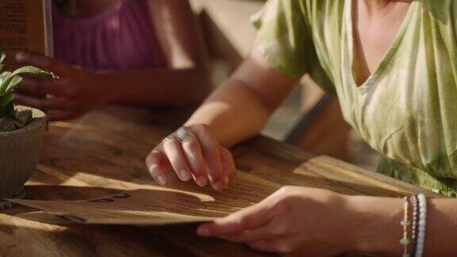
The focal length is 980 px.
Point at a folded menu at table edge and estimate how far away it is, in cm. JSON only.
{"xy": [155, 203], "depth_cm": 101.7}
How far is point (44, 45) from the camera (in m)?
1.173
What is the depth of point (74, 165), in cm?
116.0
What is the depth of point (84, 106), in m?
1.279
